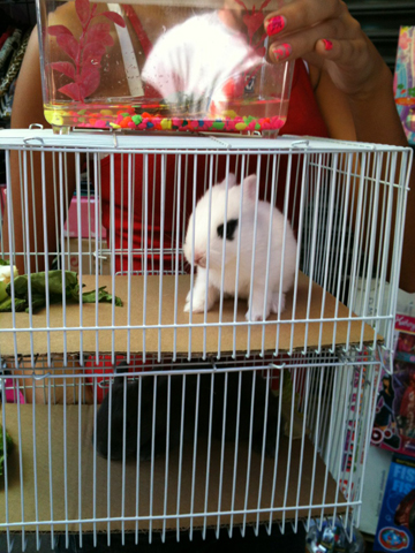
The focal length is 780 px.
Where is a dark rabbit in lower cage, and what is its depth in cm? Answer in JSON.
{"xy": [188, 407], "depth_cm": 70.0}
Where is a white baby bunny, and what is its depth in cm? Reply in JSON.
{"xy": [247, 247], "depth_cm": 64.0}
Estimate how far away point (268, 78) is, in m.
0.661
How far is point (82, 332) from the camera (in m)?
0.566
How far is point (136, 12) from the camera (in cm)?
63.4
